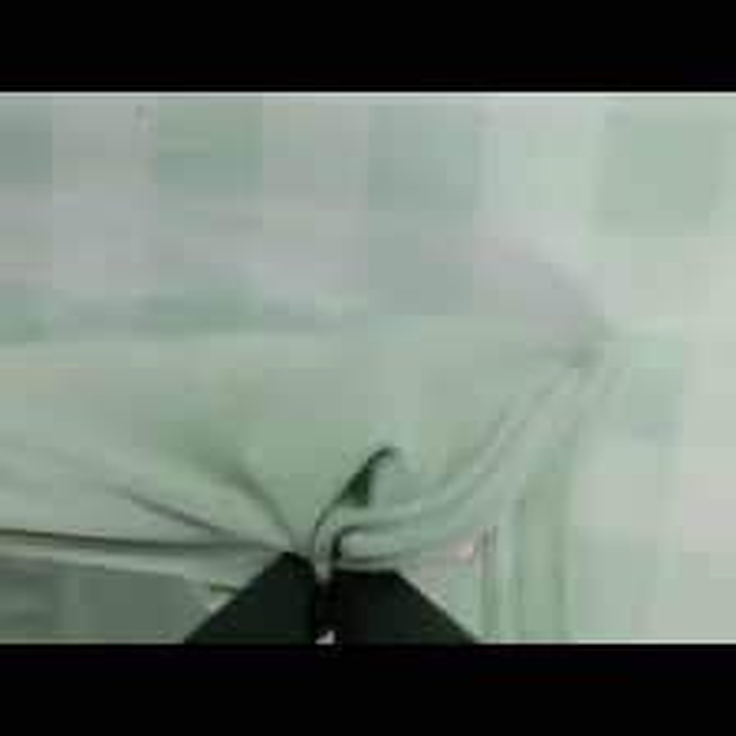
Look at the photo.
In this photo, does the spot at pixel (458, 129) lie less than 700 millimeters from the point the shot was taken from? yep
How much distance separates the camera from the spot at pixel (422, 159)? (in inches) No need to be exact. Looks like 11 inches.
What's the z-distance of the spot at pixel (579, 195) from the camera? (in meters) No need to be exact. About 0.28 meters from the camera.
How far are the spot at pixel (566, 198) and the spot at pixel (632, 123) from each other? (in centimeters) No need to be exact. Straight line: 3 centimeters.
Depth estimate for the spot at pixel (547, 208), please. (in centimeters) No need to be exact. About 28 centimeters from the camera.
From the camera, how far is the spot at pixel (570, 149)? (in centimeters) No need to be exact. That's 28 centimeters.
